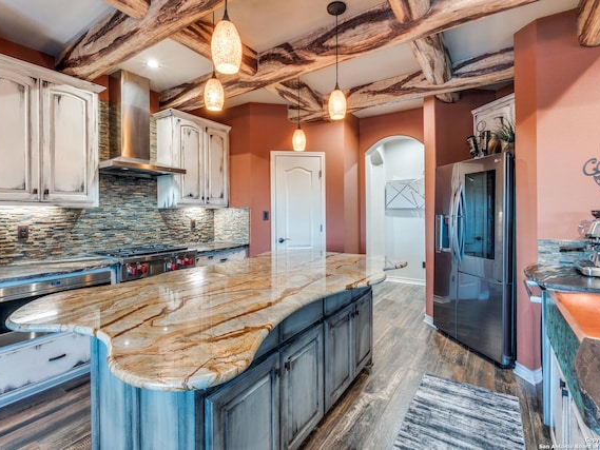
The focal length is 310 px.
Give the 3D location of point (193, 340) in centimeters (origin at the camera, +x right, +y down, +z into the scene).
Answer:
(-35, 38, 100)

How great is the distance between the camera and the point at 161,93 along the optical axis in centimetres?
382

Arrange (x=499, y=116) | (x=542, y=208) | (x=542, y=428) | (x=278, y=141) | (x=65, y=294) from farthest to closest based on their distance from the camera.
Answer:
(x=278, y=141), (x=499, y=116), (x=542, y=208), (x=542, y=428), (x=65, y=294)

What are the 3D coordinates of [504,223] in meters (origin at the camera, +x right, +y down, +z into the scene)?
(1.73, -0.01, 2.66)

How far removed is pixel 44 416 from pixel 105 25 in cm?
284

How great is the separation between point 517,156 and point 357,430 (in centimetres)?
243

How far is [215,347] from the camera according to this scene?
3.11ft

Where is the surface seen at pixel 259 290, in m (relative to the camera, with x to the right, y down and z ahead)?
(-0.21, 0.35, 1.63)

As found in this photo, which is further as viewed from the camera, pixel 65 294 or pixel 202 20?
pixel 202 20

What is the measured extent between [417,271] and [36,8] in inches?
233

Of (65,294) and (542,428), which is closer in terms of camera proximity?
(65,294)

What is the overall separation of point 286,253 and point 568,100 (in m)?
2.50

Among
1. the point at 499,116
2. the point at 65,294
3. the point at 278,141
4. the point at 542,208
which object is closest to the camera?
the point at 65,294

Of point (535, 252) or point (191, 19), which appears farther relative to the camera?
point (535, 252)

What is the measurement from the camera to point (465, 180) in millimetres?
3043

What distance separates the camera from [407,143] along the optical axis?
19.2 feet

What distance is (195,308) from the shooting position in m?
1.34

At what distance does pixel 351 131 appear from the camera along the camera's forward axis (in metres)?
4.80

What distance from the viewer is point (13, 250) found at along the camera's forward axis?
8.56 ft

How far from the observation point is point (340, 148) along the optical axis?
4.55m

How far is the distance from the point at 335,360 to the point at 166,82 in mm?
3486

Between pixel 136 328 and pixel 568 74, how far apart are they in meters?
3.15

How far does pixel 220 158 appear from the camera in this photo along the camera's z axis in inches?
168
